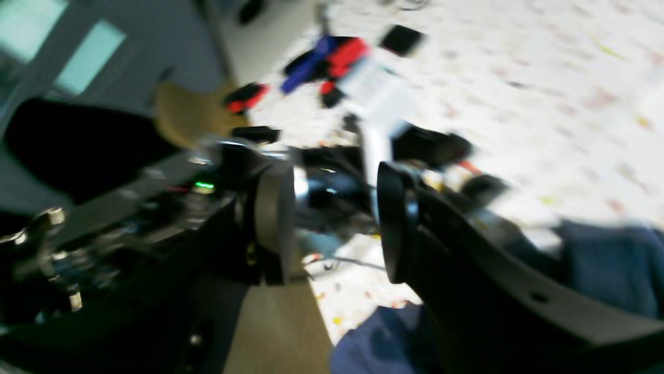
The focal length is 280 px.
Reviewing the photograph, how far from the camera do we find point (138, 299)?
2.16 inches
